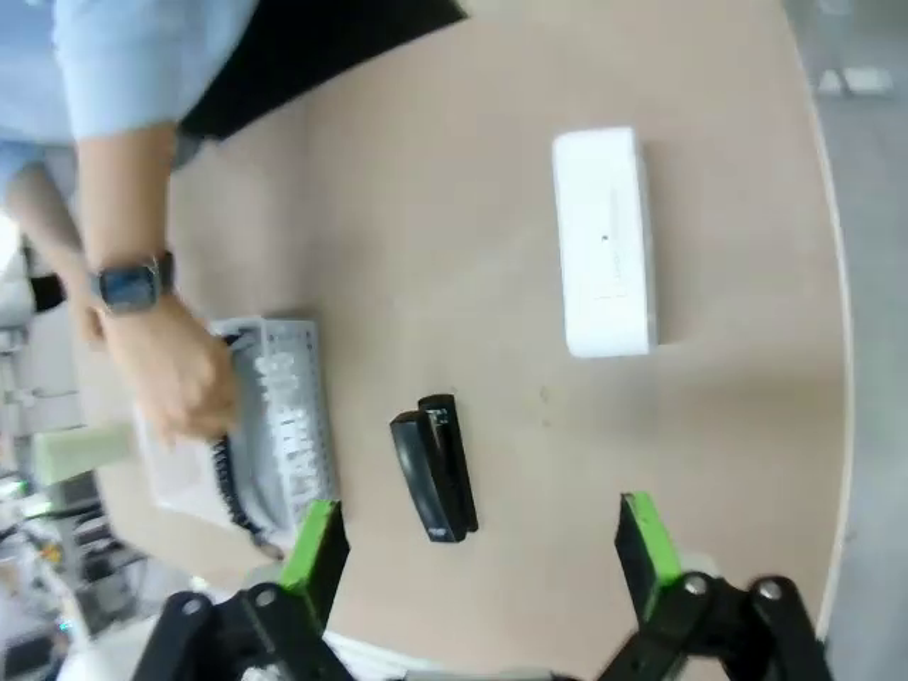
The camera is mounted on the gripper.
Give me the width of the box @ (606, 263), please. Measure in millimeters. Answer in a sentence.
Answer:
The breadth of the box @ (606, 263) is about 53 mm.
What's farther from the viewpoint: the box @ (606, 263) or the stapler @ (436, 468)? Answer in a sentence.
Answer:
For the box @ (606, 263) versus the stapler @ (436, 468), the deeper object is the stapler.
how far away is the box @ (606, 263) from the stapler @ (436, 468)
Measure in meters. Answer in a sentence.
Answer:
The distance of the stapler @ (436, 468) from the box @ (606, 263) is about 0.20 m.
